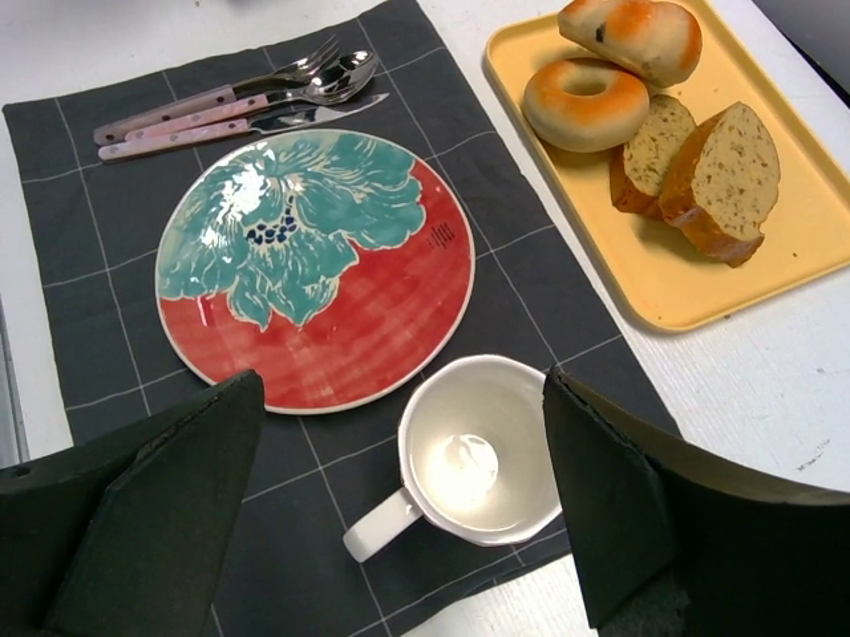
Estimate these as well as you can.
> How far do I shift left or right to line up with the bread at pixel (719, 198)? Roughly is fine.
21 centimetres to the right or so.
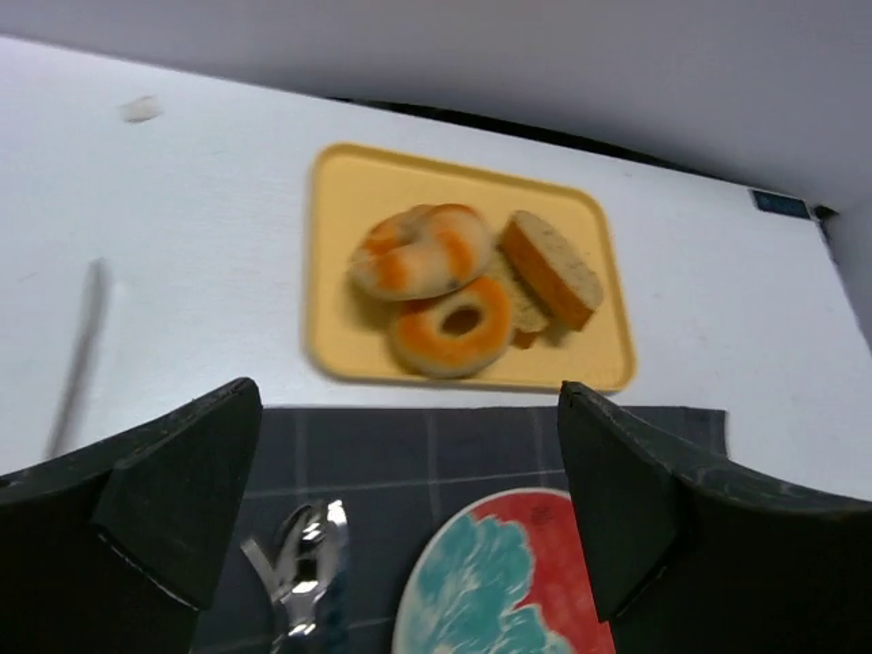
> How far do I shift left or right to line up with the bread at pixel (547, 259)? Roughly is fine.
11 centimetres to the right or so.
